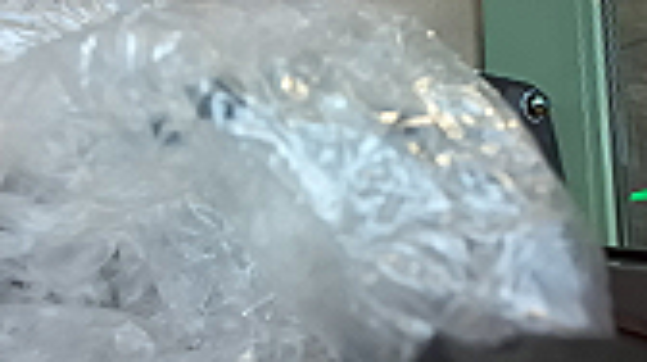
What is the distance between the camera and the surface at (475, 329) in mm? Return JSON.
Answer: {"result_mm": 71}
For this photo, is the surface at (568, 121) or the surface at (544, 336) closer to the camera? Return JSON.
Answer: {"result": "surface at (544, 336)"}
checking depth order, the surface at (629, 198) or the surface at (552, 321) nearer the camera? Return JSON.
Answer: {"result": "surface at (552, 321)"}
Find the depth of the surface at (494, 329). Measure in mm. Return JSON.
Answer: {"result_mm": 71}
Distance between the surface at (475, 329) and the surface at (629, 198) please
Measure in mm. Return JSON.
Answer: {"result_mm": 777}
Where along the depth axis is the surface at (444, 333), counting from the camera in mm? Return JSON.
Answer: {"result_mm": 73}
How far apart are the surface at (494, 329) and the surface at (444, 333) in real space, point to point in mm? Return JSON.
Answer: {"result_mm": 10}
